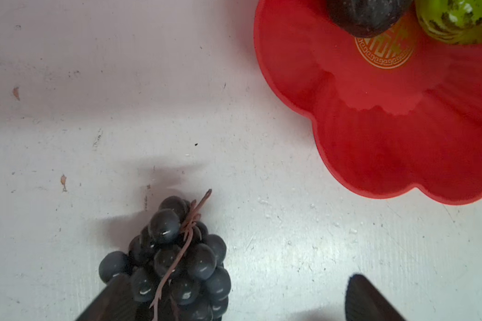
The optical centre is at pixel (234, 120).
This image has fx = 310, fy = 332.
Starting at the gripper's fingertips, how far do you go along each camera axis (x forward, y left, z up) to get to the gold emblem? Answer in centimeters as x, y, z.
[16.7, -12.7, 10.5]
